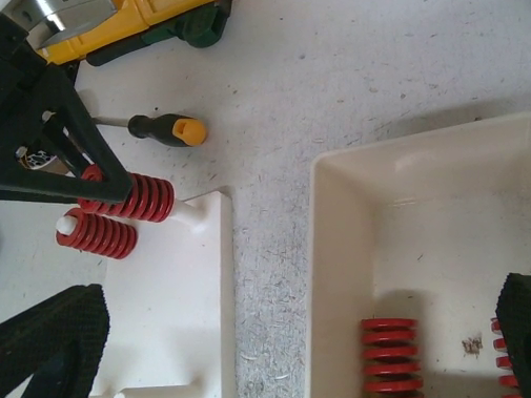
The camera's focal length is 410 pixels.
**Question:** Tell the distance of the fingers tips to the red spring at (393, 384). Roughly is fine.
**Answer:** 13 centimeters

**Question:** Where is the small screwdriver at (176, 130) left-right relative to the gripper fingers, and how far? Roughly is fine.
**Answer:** left by 10 centimeters

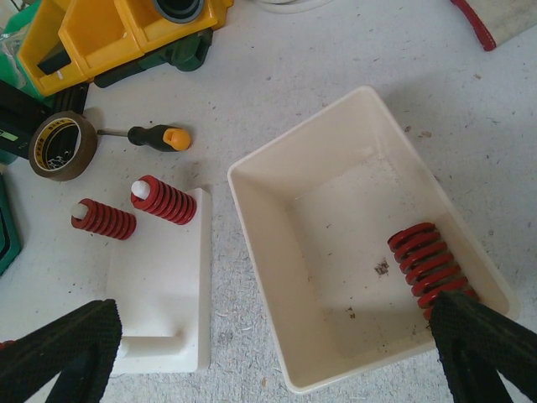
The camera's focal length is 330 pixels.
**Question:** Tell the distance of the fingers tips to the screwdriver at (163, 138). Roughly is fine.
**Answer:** 29 centimeters

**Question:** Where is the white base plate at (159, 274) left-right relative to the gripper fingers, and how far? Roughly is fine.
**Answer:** left by 10 centimeters

